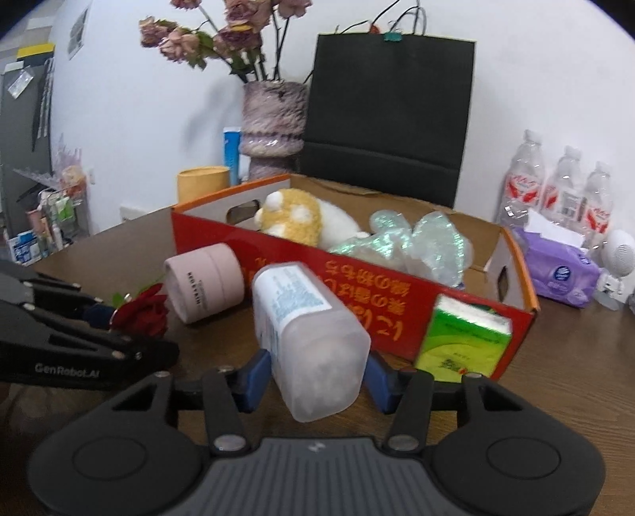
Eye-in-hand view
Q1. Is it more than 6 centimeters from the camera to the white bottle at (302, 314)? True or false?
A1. true

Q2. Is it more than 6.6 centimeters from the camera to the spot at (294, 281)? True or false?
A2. true

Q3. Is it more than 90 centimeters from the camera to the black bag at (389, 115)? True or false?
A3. false

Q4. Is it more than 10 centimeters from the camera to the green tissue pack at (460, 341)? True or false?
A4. true

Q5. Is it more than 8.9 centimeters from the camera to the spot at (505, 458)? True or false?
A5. false

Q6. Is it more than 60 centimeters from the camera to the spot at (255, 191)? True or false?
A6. false

